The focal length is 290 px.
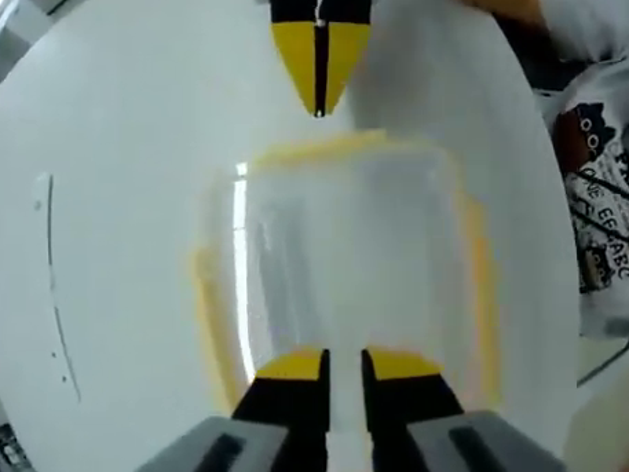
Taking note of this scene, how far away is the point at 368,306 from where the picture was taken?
0.200m

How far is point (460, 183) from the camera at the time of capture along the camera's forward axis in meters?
0.197

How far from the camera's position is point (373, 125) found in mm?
209

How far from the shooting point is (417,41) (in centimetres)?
21.1

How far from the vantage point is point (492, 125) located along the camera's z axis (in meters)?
0.197

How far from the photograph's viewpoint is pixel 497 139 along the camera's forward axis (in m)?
0.196

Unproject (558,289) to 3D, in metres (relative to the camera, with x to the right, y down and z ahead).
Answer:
(0.204, 0.051, 0.179)

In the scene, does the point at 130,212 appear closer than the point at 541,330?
No

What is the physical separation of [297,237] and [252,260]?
39 millimetres

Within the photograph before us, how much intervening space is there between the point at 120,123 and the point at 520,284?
41.2 centimetres

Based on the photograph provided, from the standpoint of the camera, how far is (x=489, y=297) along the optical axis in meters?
0.188

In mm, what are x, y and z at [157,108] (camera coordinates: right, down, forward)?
(-160, -123, 239)

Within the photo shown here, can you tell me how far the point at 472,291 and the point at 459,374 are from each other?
0.224 feet

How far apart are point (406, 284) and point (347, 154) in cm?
10.5

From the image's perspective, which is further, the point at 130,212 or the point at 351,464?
the point at 130,212

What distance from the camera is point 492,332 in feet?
0.609

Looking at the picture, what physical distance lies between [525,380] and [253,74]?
360mm

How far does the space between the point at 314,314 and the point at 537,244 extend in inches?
7.37

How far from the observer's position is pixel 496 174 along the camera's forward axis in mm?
194

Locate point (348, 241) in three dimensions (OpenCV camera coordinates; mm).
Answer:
(24, 4, 205)
